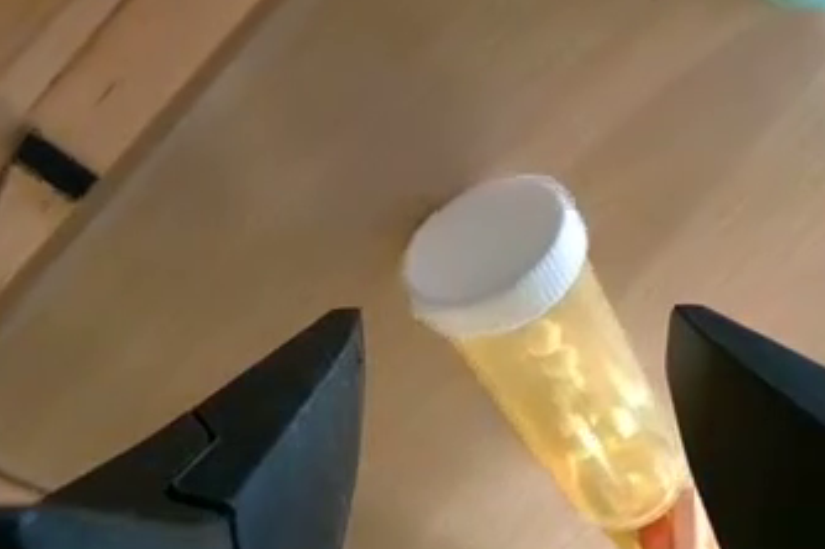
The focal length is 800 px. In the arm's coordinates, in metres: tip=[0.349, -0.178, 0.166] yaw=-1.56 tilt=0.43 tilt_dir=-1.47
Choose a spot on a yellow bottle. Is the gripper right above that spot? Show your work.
Yellow bottle: pixel (559, 357)
Going straight down, the gripper lands at: (530, 337)
Gap right in the image ~ 0.005 m
Gap up in the image ~ -0.003 m
Image right, in the arm's axes = (cos(yaw), sin(yaw)) = (cos(-1.56), sin(-1.56)) = (0.011, -1.000)
Image up, in the arm's axes = (-sin(yaw), cos(yaw)) = (1.000, 0.011)
Move = gap right * image right + gap up * image up = 0.005 * (0.011, -1.000) + (-0.003) * (1.000, 0.011) = (-0.003, -0.005) m
Target = tip + move = (0.349, -0.178) + (-0.003, -0.005) = (0.346, -0.183) m
Distance to move = sqrt((-0.003)**2 + (-0.005)**2) = 0.006 m
Lined up (within 0.02 m)? 0.006 < 0.02, so yes
